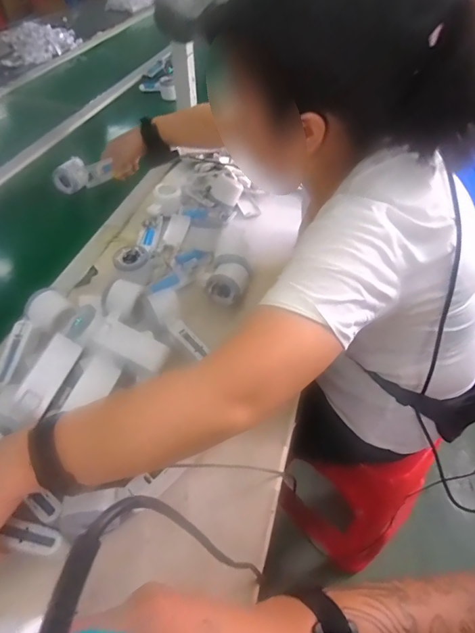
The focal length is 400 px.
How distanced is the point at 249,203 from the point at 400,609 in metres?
0.698

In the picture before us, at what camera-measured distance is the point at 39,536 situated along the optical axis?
15.39 inches

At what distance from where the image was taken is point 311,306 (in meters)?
0.368

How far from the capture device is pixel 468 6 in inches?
13.33

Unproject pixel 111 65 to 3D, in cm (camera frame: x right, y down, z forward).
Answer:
(-48.2, -96.4, 152.6)

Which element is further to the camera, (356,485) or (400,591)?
(356,485)

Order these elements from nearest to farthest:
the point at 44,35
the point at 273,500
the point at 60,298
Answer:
the point at 273,500 → the point at 60,298 → the point at 44,35

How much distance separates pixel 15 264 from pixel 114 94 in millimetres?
720

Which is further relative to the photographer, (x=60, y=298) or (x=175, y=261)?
(x=175, y=261)

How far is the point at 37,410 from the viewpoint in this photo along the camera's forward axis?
0.456 m

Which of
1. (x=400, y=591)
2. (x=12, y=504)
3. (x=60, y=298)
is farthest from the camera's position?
(x=60, y=298)

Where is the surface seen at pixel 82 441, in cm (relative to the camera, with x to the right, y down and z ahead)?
(-13.1, 10.6, 33.6)

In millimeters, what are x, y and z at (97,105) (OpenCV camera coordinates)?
(-437, -658, 1236)

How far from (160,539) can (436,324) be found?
0.414 m

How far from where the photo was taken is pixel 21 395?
450 mm

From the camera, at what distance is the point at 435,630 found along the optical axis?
28.5 cm

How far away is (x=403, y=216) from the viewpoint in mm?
411

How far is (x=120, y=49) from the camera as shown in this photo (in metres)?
1.507

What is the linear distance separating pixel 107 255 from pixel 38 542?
1.540ft

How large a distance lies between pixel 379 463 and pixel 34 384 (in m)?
0.622

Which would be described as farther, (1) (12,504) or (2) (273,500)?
(2) (273,500)

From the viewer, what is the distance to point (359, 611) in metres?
0.282

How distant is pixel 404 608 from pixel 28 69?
172.1cm
